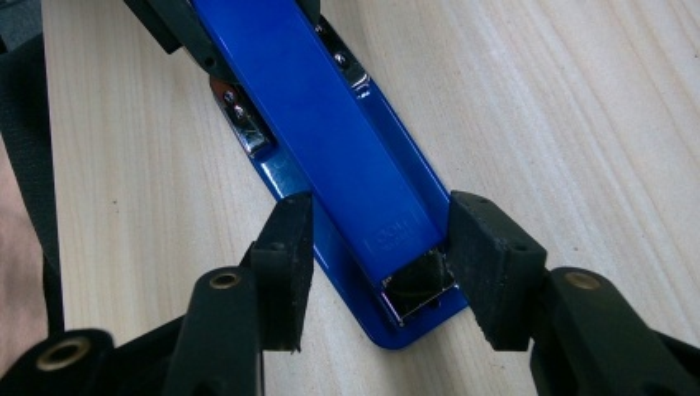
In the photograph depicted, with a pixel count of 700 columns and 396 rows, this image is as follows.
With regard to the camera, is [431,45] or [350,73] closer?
[350,73]

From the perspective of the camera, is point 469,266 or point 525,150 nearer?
point 469,266

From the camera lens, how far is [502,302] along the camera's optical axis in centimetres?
6.8

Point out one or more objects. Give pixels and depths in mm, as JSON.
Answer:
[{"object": "desk", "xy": [562, 106], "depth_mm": 134}]

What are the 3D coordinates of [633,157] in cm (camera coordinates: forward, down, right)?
(12.6, -1.4, 10.0)

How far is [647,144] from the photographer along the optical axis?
0.13m

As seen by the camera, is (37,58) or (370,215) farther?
(37,58)

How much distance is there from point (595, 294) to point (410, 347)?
7.4 cm

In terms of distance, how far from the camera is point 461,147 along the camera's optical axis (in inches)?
5.37

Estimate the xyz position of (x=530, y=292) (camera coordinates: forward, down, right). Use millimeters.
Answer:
(67, 18, 34)

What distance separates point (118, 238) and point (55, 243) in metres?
0.05

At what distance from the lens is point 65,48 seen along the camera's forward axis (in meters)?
0.18

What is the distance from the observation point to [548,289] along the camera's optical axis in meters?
0.07

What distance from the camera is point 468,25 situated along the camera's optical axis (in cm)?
14.7

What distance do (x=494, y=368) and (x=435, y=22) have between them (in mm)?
135

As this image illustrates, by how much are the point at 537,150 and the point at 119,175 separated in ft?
0.57

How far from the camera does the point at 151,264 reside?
0.15 metres

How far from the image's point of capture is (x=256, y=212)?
144 millimetres
